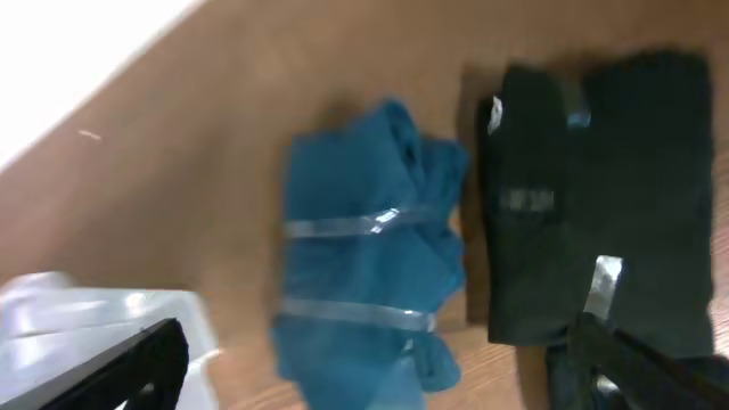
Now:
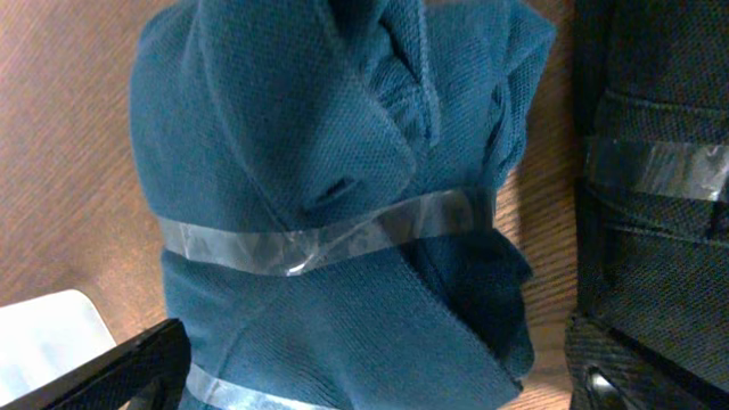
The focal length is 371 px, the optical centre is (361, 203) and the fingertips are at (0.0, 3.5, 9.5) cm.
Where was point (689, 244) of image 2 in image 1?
[533, 229]
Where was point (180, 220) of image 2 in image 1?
[311, 219]
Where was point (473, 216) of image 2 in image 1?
[440, 216]
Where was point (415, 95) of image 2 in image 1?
[416, 168]
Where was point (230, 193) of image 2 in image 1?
[341, 201]
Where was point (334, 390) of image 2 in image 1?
[376, 290]
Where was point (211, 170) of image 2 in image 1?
[334, 195]
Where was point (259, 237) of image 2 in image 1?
[355, 218]
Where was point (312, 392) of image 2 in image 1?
[368, 296]
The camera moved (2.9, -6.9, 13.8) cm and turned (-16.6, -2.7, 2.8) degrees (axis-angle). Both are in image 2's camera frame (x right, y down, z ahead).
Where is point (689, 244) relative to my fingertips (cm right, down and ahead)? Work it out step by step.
Match in image 1: (533, 229)
Lens distortion: small
With the camera's turn undone = (533, 229) rotated by (16.6, 2.7, -2.8) degrees = (558, 110)
Parallax in y = 110 - 244 = -134 px
Pixels from centre = 110 - 203 = -93 px
Depth = (focal length * move down - pixels from centre * move ahead) / parallax = (371 * (-6.9) - (-93) * 13.8) / (-134) = (-2559.9 - (-1283.4)) / (-134) = -1276.5 / (-134) = 9.5 cm
Right of the camera ~ 8.6 cm
Down from the camera ~ 1.1 cm
Offset = (right, down, depth) - fingertips = (8.6, 1.1, 9.5) - (0.0, 3.5, 9.5) = (8.6, -2.4, 0.0) cm
Between the fingers? no
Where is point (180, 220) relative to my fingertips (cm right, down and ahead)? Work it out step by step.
Match in image 1: (311, 219)
Lens distortion: small
With the camera's turn undone = (311, 219) rotated by (16.6, 2.7, -2.8) degrees = (326, 112)
Parallax in x = 326 - 180 = 146 px
Pixels from centre = 326 - 361 = -35 px
Depth = (focal length * move right - pixels from centre * move ahead) / parallax = (371 * 2.9 - (-35) * 13.8) / 146 = (1075.9 - (-483)) / 146 = 1558.9 / 146 = 10.7 cm
Right of the camera = (x - centre x) * depth / focal length = (180 - 361) * 10.7 / 371 = -5.2 cm
Down from the camera = (y - centre y) * depth / focal length = (220 - 203) * 10.7 / 371 = 0.5 cm
Offset = (right, down, depth) - fingertips = (-5.2, 0.5, 10.7) - (0.0, 3.5, 9.5) = (-5.2, -3.0, 1.2) cm
Between the fingers? no
